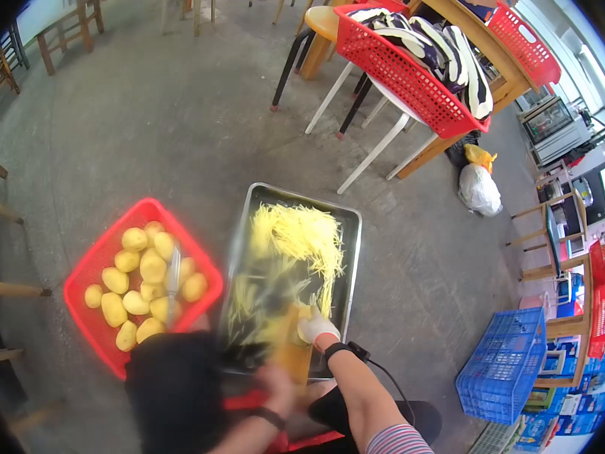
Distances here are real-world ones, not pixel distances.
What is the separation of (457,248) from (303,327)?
0.87 meters

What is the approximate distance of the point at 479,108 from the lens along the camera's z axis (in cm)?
31.2

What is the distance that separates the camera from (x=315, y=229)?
2.311 feet

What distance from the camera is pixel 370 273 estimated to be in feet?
2.50

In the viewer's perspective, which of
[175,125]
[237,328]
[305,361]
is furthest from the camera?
[175,125]

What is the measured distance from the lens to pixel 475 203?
100.0 cm

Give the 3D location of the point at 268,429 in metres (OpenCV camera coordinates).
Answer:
(-0.056, 0.337, 0.276)

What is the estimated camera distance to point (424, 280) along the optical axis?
822 millimetres

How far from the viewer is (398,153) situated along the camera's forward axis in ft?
3.02

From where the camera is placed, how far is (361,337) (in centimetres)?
70.4

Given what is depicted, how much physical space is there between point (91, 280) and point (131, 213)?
21.0 cm

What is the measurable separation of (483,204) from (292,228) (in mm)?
1063

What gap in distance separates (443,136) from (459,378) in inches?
43.68

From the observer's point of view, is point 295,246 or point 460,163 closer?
point 295,246

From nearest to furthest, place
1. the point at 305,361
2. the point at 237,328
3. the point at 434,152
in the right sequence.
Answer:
the point at 305,361 < the point at 237,328 < the point at 434,152

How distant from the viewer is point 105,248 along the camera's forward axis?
0.41 meters

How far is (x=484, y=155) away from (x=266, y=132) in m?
1.13

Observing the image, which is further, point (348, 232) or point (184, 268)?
point (348, 232)

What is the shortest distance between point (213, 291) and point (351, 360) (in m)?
0.34

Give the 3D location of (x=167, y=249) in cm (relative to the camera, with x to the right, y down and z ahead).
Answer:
(-32.6, 5.2, 49.5)

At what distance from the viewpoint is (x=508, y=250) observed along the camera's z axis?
1.12 meters

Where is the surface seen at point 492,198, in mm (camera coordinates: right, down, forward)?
(1038, -160, 953)
